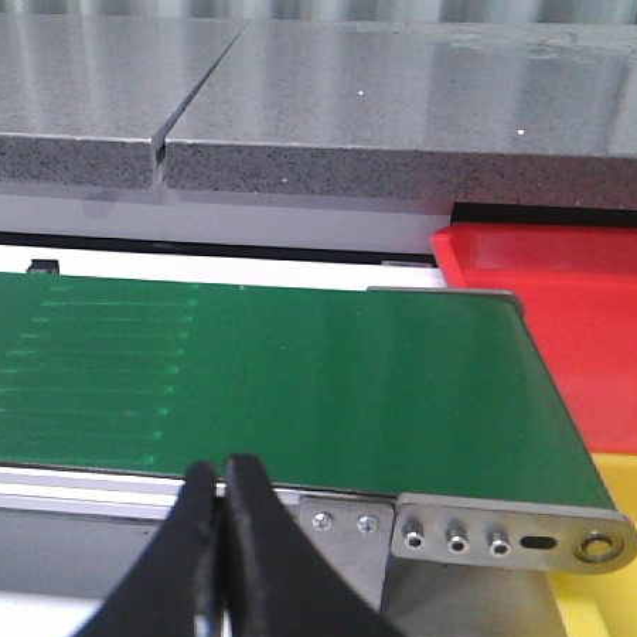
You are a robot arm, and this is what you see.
| the yellow plastic tray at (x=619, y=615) horizontal side vs hand | Right. |
| the yellow plastic tray approach depth from the jaw tips | 13.1 cm. |
| up/down move to align with the yellow plastic tray (tool frame) | Down 14.2 cm. |
